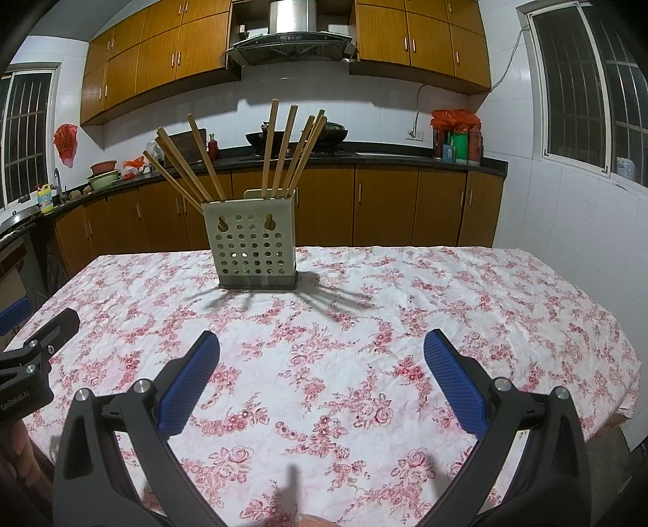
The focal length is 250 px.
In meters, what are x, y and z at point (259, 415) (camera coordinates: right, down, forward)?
(-0.056, 0.134, 0.187)

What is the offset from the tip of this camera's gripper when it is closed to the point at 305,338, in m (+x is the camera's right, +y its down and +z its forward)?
(-0.021, 0.049, 0.151)

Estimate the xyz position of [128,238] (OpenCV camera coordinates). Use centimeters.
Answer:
(-149.7, -20.0, 148.9)

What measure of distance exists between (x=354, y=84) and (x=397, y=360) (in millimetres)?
2042

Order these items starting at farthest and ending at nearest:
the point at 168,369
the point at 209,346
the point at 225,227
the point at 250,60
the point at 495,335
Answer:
the point at 250,60, the point at 225,227, the point at 495,335, the point at 209,346, the point at 168,369

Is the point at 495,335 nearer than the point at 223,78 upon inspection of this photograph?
Yes

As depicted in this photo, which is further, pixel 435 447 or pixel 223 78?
pixel 223 78

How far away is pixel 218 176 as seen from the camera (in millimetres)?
1363

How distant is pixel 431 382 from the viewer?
0.213 m

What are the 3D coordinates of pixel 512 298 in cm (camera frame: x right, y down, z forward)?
(32.8, 5.8, 33.3)

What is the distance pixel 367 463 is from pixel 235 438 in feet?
0.363

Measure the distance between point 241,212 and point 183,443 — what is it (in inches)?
11.05

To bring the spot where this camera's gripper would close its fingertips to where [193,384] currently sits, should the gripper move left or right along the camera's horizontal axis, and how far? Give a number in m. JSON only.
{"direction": "left", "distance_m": 0.051}

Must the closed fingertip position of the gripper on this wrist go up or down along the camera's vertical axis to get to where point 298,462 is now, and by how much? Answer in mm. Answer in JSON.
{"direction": "down", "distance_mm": 118}

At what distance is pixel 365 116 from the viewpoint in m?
1.711

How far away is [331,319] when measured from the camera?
12.29 inches

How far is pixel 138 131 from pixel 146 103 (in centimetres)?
28.8

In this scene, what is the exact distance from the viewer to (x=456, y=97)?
5.244ft

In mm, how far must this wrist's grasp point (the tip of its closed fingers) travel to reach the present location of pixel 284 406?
120

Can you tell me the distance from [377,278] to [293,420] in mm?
276

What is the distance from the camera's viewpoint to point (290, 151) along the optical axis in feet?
4.926

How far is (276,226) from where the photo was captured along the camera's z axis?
0.329 meters

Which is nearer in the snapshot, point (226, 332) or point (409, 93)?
point (226, 332)

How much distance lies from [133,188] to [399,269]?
1820mm

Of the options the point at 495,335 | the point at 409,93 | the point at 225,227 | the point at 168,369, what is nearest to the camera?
the point at 168,369

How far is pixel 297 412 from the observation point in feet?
0.631

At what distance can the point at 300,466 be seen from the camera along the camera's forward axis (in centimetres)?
14.6
